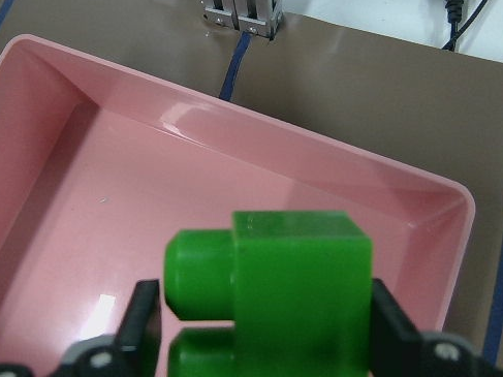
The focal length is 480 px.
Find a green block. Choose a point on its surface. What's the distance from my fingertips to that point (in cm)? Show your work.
Where the fingertips would meet: at (257, 302), depth: about 16.0 cm
Green block: at (287, 274), depth: about 13.5 cm
Ahead = object depth - fingertip depth = 13.5 - 16.0 = -2.5 cm
Right of the fingertips: about 0.7 cm
Down from the fingertips: about -1.7 cm
Straight-line distance = sqrt(ahead^2 + right^2 + down^2) = sqrt((-2.5)^2 + 0.7^2 + (-1.7)^2) = 3.1 cm
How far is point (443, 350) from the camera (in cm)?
10.6
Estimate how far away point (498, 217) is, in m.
0.36
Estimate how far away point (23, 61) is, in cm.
35.6
